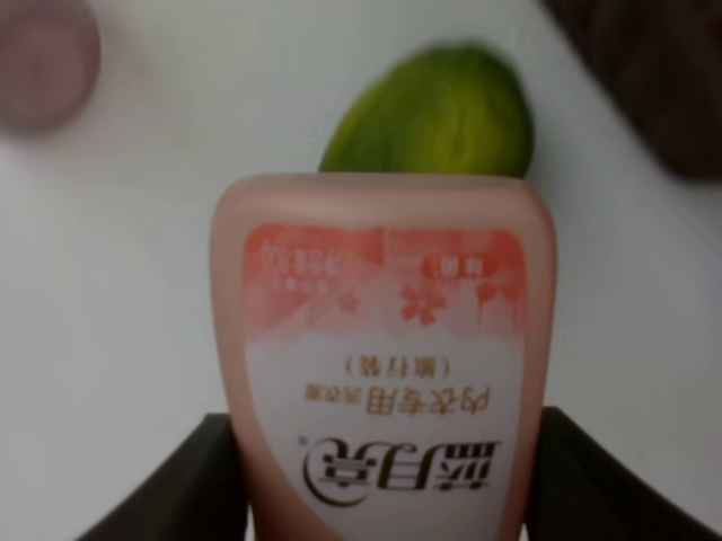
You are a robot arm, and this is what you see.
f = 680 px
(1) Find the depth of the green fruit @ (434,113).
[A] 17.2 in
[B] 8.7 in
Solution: [B]
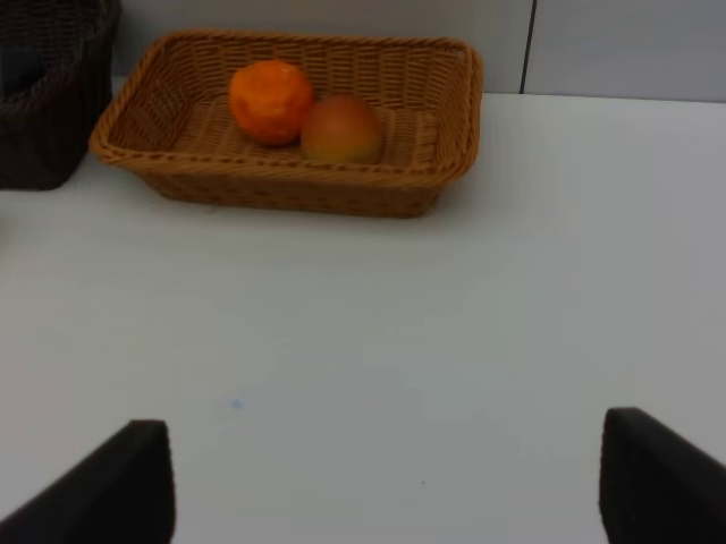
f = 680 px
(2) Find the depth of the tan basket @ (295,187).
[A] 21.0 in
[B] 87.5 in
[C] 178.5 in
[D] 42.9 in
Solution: [A]
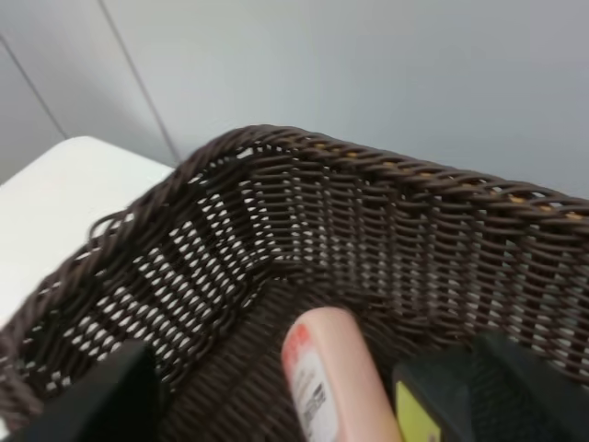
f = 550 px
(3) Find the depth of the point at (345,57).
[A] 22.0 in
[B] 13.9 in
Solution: [B]
